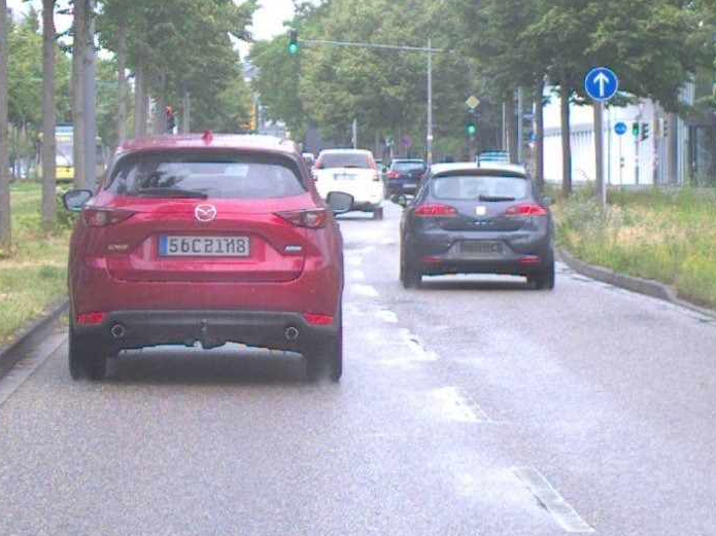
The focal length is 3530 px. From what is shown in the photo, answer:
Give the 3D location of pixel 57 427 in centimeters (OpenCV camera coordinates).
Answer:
(-167, 88, 1955)

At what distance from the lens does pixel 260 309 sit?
2234 cm

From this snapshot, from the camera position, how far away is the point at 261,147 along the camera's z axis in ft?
74.5

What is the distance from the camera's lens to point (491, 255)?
3949 cm

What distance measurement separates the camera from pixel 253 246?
73.9 feet

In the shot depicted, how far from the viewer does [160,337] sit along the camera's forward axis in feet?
73.8

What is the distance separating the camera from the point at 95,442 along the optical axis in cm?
1877

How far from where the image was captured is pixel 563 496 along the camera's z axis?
1601 centimetres

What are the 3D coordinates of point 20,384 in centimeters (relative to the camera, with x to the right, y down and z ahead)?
(-216, 74, 2260)

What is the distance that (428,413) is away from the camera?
21000 mm

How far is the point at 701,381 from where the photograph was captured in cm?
2417

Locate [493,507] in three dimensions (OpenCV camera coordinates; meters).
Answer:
(0.60, 1.06, 15.69)
